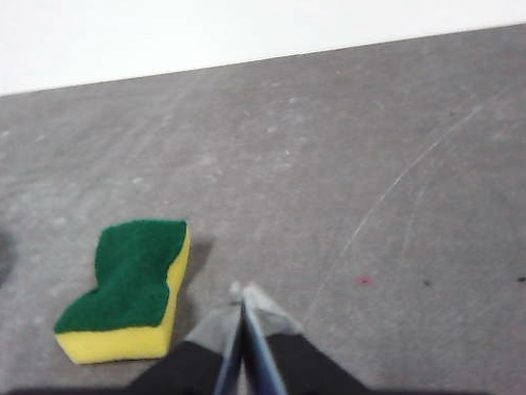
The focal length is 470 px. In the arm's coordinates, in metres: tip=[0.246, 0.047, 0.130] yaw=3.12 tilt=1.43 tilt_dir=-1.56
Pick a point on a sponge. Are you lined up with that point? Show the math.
Sponge: pixel (123, 318)
Spot straight below the gripper: below the image
Error right in the image ~ -0.083 m
Error up in the image ~ 0.099 m
Image right, in the arm's axes = (cos(yaw), sin(yaw)) = (cos(3.12), sin(3.12)) = (-1.000, 0.022)
Image up, in the arm's axes = (-sin(yaw), cos(yaw)) = (-0.022, -1.000)
Move = error right * image right + error up * image up = -0.083 * (-1.000, 0.022) + 0.099 * (-0.022, -1.000) = (0.081, -0.101) m
Goal = tip + move = (0.246, 0.047) + (0.081, -0.101) = (0.327, -0.054) m
Length of the move = sqrt(0.081**2 + (-0.101)**2) = 0.129 m
Lined up (within 0.02 m)? 0.129 >= 0.02, so no
